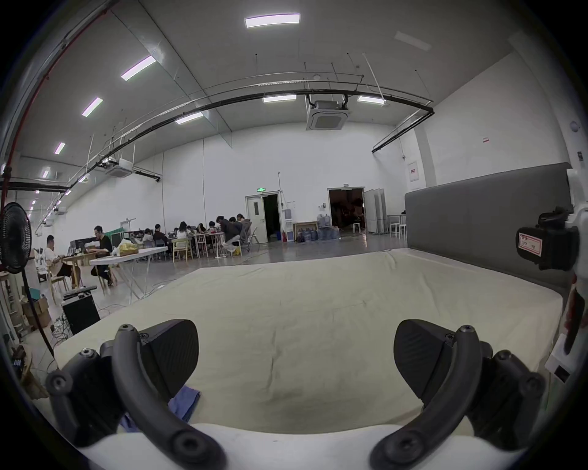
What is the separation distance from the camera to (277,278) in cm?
103.9

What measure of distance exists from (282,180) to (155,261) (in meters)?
5.876

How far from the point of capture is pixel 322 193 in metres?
7.147

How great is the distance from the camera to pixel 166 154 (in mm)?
6624

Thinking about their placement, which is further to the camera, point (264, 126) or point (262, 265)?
point (264, 126)

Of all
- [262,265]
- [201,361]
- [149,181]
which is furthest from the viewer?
[149,181]

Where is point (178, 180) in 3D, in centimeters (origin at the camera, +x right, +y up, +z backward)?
(-544.5, 258.7, -680.4)

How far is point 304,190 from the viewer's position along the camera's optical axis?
23.352ft

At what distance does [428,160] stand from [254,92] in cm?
760.3

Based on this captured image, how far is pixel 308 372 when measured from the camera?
1.037 feet

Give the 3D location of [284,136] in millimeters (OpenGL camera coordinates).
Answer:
(-452, 4387, -6881)

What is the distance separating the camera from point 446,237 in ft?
2.936

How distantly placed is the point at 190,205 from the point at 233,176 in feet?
7.921

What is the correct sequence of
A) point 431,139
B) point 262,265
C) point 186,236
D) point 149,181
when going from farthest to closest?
point 149,181 > point 431,139 > point 186,236 > point 262,265

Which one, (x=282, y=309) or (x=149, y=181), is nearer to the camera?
(x=282, y=309)

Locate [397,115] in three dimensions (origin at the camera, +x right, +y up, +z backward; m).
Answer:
(4.760, 5.558, -5.913)

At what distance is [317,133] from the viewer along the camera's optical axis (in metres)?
6.915

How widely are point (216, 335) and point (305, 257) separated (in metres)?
3.626

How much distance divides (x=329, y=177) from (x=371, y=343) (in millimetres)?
7394

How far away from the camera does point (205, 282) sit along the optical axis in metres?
1.045

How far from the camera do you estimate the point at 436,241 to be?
1.007m

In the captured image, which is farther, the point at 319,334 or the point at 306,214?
the point at 306,214

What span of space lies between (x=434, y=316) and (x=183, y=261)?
5.635 metres
